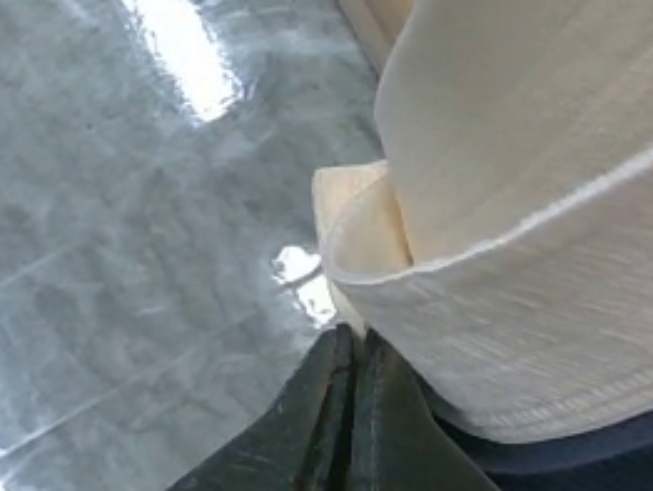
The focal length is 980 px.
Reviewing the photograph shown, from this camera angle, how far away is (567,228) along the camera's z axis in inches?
3.89

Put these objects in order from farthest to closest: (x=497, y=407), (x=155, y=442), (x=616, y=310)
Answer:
(x=155, y=442) → (x=497, y=407) → (x=616, y=310)

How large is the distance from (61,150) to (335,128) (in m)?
0.069

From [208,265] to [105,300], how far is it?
26 millimetres

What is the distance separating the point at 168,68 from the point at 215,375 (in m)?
0.080

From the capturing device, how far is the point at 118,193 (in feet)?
0.818

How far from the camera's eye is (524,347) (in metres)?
0.115

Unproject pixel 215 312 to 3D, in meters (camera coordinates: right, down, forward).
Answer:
(-0.027, 0.016, 0.244)

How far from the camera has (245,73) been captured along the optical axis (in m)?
0.255

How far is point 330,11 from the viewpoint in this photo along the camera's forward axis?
258mm

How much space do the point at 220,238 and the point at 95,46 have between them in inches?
2.38

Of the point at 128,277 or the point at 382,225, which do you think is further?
the point at 128,277

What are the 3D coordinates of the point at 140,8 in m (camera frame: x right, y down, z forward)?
(-0.048, -0.062, 0.258)

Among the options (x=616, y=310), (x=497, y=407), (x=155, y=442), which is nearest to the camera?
(x=616, y=310)

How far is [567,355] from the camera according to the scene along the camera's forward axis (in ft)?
0.371

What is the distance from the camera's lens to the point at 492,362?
0.393 ft

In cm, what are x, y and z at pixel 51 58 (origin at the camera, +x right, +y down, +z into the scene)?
(-7.1, -4.8, 25.6)

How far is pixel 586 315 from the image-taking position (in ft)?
0.350

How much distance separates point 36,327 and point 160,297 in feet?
0.101

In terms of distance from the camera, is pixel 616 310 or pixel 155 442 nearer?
pixel 616 310

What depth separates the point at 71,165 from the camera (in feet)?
0.824

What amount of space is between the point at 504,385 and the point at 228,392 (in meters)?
0.128
